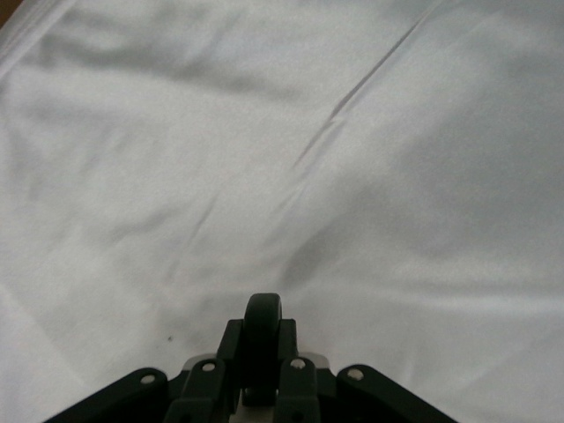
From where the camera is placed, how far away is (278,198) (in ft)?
0.65

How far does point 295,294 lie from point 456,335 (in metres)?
0.10

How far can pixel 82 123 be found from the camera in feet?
0.65

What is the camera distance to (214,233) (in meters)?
0.20

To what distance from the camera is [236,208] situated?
20.0 cm

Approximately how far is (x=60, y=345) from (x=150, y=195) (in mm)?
117

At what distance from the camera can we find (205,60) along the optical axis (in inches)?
7.46

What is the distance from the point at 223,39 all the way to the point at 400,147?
115 mm

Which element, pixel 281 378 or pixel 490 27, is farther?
pixel 490 27

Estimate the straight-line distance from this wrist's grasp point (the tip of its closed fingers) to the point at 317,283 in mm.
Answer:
52

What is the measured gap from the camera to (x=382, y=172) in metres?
0.19

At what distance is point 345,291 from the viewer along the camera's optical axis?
20.1cm

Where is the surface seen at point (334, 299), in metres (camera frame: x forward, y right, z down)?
(0.201, 0.030, 0.051)

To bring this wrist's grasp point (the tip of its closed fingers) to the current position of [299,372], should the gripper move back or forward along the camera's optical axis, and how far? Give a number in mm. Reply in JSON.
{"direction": "back", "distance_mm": 52}

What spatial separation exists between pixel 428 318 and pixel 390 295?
27 mm

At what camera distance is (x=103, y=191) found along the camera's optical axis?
204mm

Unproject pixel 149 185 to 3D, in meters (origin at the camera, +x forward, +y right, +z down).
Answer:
(0.201, -0.080, -0.016)

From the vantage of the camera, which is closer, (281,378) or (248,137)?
(281,378)

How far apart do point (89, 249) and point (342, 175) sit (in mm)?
160

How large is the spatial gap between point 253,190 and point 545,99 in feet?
0.55

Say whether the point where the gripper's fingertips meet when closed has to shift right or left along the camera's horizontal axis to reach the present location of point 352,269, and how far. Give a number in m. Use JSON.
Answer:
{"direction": "right", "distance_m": 0.051}

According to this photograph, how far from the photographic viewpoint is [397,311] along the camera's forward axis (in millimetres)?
200

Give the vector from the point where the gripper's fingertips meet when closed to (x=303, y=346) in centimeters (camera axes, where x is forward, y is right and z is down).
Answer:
(3.9, 2.2, 2.0)

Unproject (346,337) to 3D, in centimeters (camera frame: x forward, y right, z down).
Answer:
(20.2, 3.7, 7.4)
